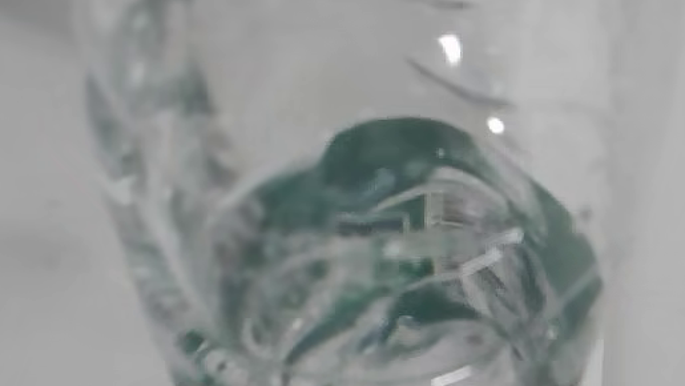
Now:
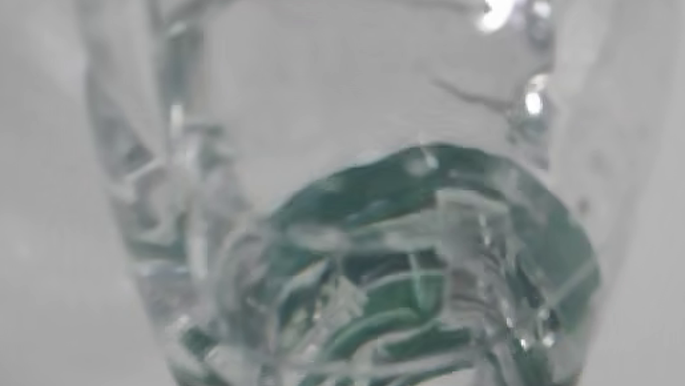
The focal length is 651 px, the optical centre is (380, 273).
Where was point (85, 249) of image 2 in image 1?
out of view
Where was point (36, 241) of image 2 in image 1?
out of view
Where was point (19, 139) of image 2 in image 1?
[132, 360]
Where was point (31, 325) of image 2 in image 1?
out of view
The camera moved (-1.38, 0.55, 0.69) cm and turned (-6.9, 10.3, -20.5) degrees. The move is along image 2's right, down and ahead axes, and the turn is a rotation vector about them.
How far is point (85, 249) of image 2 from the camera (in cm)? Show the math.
In image 1: out of view, so can't triangulate
Depth ~ 21.3 cm
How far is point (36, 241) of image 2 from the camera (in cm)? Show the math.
In image 1: out of view, so can't triangulate
Depth ~ 20.0 cm
